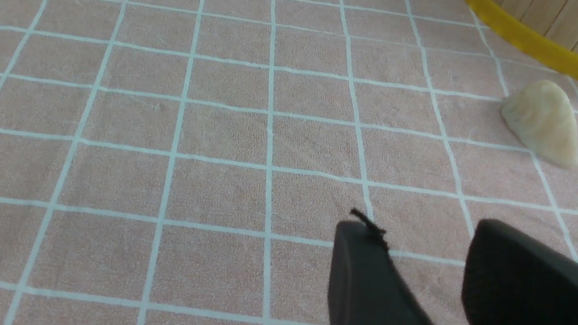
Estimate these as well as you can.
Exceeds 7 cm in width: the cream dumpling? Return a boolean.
false
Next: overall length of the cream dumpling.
5.1 cm
